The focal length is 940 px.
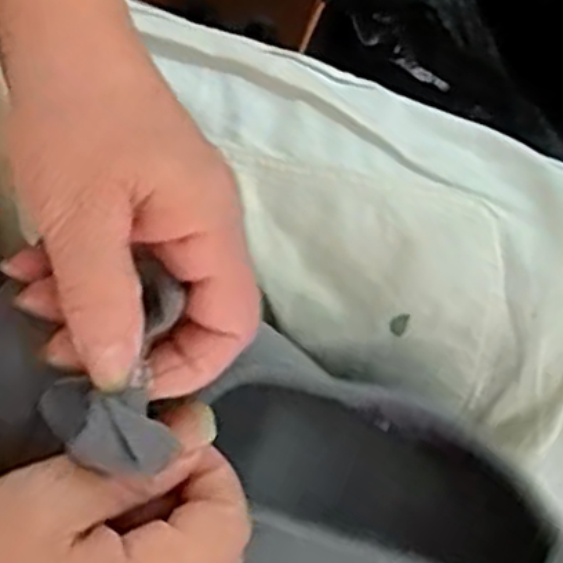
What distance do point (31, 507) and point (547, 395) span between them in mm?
205

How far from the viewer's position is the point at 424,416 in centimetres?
35.9

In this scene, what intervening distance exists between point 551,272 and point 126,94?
186mm

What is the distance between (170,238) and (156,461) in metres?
0.068

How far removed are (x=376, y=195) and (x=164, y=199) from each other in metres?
0.122

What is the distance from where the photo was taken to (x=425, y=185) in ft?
1.265

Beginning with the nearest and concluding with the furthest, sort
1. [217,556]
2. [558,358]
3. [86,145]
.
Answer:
[86,145], [217,556], [558,358]

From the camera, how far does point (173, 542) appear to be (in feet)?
0.994

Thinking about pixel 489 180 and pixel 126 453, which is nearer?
pixel 126 453

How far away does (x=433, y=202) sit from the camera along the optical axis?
0.382 m

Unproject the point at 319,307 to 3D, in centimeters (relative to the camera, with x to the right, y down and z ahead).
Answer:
(1.6, 1.0, 39.0)

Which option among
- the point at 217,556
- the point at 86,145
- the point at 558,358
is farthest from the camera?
the point at 558,358

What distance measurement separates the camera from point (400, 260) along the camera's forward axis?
38.2 centimetres

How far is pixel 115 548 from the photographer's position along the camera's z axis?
296mm

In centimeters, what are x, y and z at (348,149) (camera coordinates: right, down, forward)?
(2.8, -5.6, 39.2)

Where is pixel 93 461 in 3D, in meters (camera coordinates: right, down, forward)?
(-0.059, 0.055, 0.304)

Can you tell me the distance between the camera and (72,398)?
0.313 meters

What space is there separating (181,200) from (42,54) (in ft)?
0.199

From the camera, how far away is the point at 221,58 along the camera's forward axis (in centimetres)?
40.7

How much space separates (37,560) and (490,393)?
0.192m

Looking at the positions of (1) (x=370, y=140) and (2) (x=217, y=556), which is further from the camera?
(1) (x=370, y=140)

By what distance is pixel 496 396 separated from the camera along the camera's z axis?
393 millimetres
